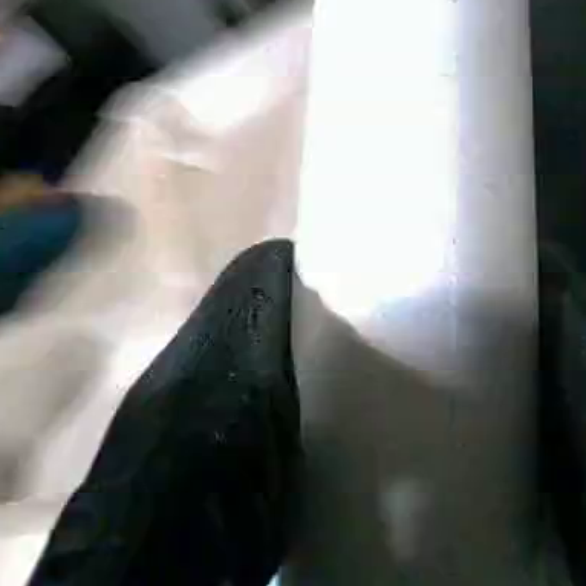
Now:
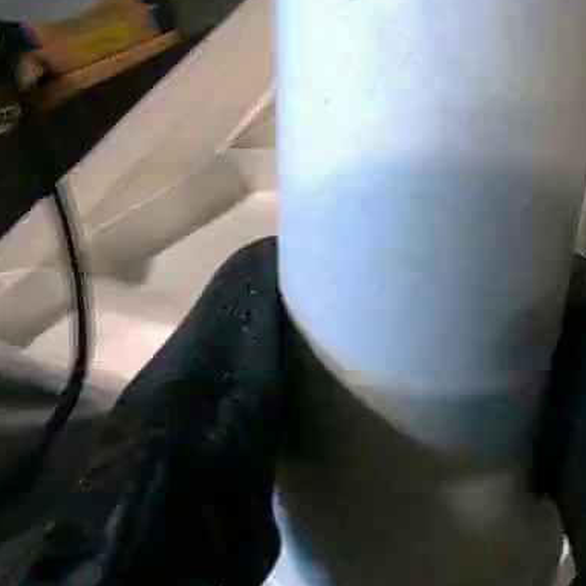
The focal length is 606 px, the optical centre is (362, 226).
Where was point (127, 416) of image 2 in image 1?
on the gripper
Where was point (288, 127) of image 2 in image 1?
moved
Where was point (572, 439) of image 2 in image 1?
on the gripper
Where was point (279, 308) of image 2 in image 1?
on the gripper
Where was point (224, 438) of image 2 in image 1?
on the gripper
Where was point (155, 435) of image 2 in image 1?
on the gripper
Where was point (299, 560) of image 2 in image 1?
out of view
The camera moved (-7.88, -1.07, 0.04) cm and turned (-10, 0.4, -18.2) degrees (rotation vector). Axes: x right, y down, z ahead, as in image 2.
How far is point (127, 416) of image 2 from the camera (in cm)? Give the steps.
Same point in image 1: it moves with the camera, so can't triangulate
Depth ~ 6.5 cm
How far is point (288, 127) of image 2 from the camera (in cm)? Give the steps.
Same point in image 1: it moved, so can't triangulate
Depth ~ 7.8 cm
